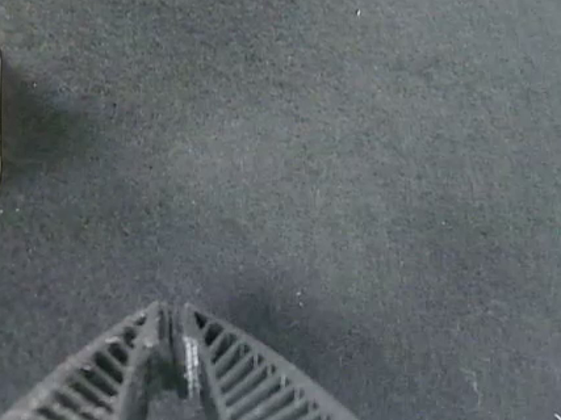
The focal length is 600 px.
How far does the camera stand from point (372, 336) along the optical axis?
0.573ft

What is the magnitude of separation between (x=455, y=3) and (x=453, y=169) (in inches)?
2.71

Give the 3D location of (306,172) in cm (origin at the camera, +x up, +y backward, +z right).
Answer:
(1.2, -18.9, 0.8)

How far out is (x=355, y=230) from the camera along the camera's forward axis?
0.186 metres

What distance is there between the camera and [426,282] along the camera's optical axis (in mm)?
186

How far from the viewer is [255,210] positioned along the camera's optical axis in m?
0.179

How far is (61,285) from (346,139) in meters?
0.100

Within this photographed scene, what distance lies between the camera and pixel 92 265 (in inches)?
6.26

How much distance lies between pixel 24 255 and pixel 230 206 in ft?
0.197

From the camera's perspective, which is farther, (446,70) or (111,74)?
(446,70)

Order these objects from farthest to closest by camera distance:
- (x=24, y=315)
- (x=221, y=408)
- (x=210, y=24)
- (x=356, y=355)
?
(x=210, y=24) > (x=356, y=355) > (x=24, y=315) > (x=221, y=408)

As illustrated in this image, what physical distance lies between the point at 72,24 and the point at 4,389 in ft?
0.366

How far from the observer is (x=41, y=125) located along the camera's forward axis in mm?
170

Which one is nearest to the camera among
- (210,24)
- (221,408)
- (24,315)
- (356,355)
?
(221,408)

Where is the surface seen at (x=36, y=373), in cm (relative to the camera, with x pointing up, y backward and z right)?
(-4.2, -14.5, -6.2)

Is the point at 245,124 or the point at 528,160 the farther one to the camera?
the point at 528,160

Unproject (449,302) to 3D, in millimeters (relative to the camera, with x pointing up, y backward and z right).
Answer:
(-28, -186, 51)

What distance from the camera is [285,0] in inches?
8.32

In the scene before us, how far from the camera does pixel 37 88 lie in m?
0.174

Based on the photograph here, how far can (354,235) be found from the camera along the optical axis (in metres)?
0.185

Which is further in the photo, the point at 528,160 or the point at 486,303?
the point at 528,160

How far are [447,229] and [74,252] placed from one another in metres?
0.115

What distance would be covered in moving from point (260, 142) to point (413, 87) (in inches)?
2.37
